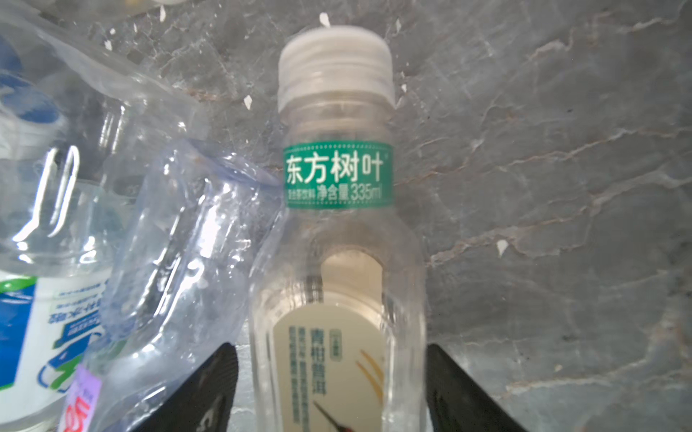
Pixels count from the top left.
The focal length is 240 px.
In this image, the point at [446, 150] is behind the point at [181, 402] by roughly 5 cm.
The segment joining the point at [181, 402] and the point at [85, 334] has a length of 8 cm.
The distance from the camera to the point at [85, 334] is 10 cm.
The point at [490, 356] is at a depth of 12 cm.
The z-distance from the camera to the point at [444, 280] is 12 cm.
